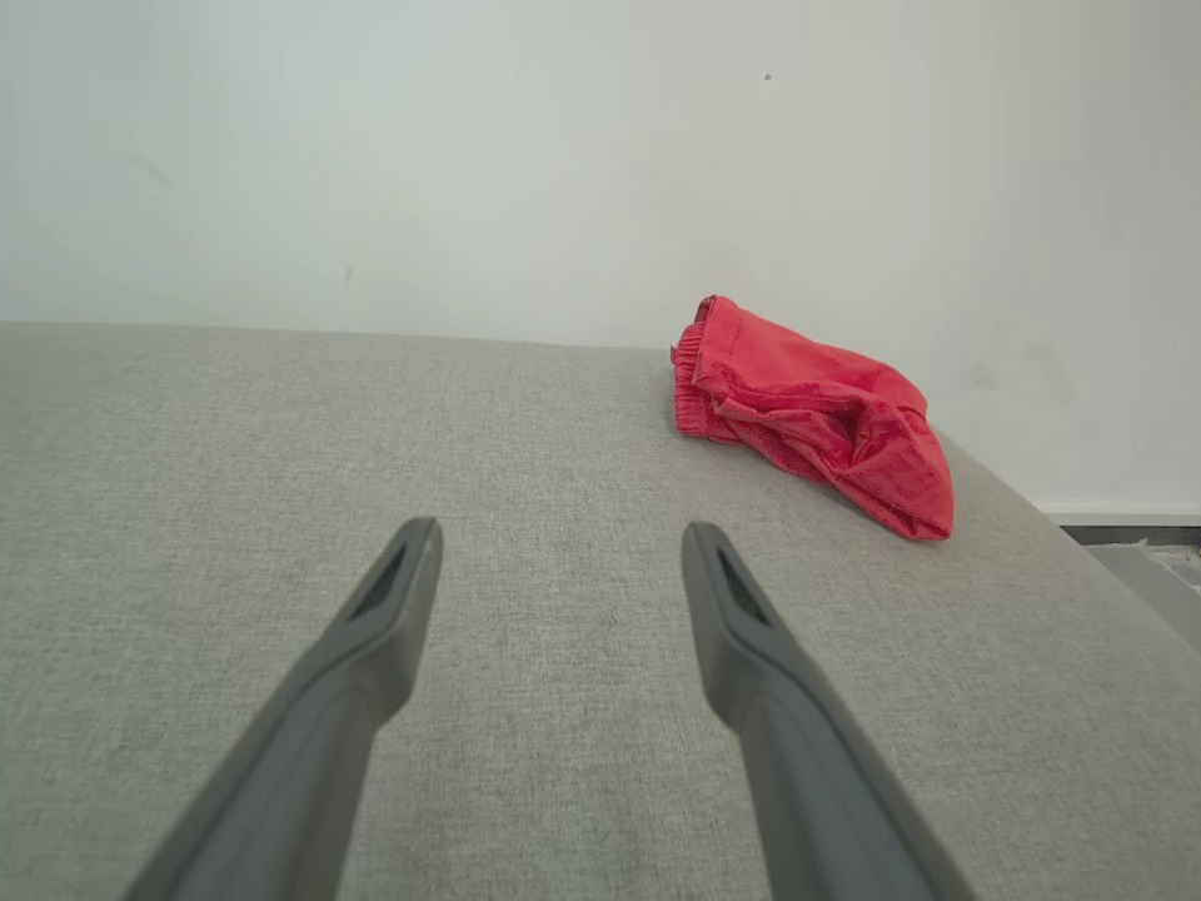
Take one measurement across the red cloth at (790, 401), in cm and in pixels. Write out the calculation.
True span ≈ 15.1 cm
Opposite edges: (675, 348), (950, 476)
Span in the image = √((950 - 675)² + (476 - 348)²) = 303 px
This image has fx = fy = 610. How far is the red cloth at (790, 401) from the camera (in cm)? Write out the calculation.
Depth = focal length × true span / span in the image = 610 × 15.1 / 303 = 30.4 cm
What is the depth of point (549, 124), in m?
0.548
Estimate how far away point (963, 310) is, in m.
0.683
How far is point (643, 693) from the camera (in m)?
0.201
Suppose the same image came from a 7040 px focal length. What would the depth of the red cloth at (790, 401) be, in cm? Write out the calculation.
Depth = focal length × true span / span in the image = 7040 × 15.1 / 303 = 350.8 cm
